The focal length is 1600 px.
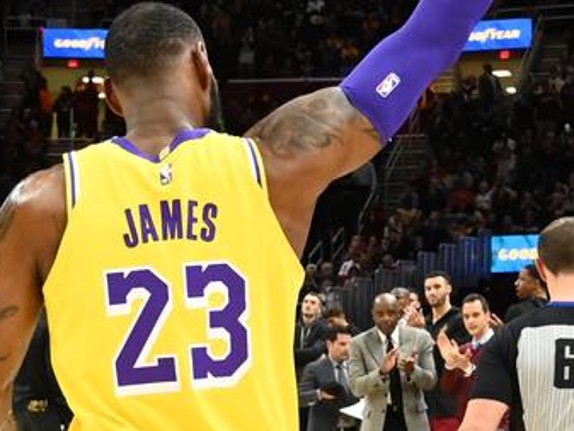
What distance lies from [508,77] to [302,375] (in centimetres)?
1972

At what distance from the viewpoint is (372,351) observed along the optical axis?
11.9 m

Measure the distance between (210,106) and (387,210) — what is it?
966 inches

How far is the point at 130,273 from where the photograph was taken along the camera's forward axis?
9.96 feet

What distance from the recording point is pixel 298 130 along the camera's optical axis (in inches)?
124

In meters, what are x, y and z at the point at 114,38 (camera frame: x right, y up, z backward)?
(-0.35, 0.36, -3.25)

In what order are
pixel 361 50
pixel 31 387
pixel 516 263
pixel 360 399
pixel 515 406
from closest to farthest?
pixel 515 406, pixel 31 387, pixel 360 399, pixel 516 263, pixel 361 50

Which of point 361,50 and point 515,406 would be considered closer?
point 515,406

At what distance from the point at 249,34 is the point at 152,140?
30817 mm

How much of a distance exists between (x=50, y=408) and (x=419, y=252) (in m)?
13.5

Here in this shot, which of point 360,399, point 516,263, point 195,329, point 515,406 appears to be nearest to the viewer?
point 195,329

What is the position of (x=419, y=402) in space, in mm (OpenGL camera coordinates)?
(935, -1321, -11404)

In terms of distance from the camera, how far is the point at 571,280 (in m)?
5.69

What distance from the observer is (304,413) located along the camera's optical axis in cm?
1479

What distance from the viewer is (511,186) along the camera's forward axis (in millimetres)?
25863

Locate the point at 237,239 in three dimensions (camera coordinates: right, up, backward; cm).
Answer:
(-9, -5, -306)

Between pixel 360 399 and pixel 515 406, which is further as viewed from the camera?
pixel 360 399

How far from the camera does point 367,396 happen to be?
38.1 feet

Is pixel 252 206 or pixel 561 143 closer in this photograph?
pixel 252 206

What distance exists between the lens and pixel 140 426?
3.01 metres

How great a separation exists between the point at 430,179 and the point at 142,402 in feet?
78.9

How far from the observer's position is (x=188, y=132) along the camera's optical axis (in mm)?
3178

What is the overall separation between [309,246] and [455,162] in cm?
290
